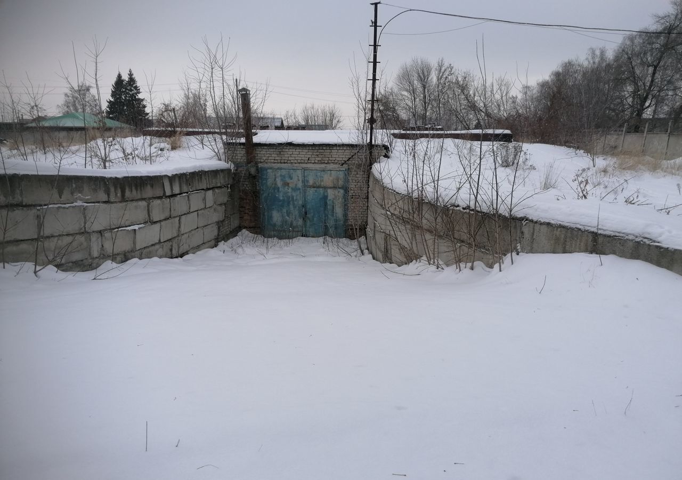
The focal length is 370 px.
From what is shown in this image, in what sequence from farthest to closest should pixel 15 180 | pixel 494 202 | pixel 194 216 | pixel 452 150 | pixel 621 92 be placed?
pixel 621 92 → pixel 452 150 → pixel 194 216 → pixel 494 202 → pixel 15 180

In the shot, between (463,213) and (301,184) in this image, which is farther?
(301,184)

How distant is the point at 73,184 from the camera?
4.12 m

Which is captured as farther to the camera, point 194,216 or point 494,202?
point 194,216

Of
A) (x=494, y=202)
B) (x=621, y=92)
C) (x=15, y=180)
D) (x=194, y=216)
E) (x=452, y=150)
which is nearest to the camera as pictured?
(x=15, y=180)

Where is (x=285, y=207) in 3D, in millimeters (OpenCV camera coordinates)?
(-1502, -870, 10008)

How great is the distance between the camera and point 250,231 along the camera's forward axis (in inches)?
395

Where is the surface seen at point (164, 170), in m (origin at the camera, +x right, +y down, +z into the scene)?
(-2.75, -1.08, 5.79)

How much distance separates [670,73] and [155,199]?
1143 inches

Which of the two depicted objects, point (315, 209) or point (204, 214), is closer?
point (204, 214)

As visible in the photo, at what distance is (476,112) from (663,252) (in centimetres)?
268

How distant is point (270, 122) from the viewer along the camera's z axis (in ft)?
56.1

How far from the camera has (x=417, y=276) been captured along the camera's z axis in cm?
501

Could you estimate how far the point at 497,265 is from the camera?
414 cm

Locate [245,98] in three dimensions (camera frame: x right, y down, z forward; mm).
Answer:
(-2451, -3633, 9562)

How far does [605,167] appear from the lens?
1070cm

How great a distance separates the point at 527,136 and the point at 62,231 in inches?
651

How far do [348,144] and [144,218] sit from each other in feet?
18.5

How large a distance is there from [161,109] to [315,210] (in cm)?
610

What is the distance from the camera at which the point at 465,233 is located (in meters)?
4.60

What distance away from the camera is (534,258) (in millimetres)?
3676

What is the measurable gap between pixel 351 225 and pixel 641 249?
284 inches

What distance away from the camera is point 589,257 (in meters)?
3.29
